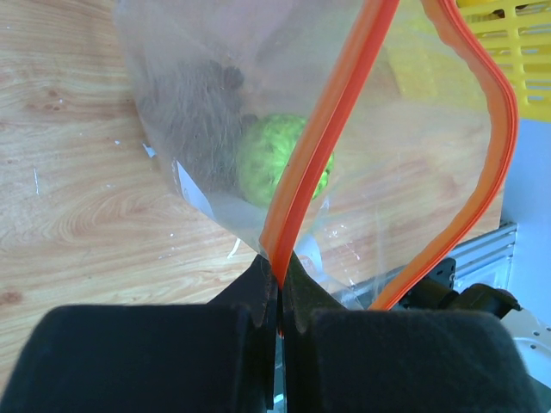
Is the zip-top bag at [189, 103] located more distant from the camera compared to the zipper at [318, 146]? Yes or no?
Yes
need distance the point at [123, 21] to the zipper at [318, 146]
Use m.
0.253 m
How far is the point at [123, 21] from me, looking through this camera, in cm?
27.5 cm
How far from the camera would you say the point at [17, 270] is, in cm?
28.3 cm
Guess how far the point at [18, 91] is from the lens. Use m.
0.255 m
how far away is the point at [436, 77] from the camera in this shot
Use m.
0.444 m
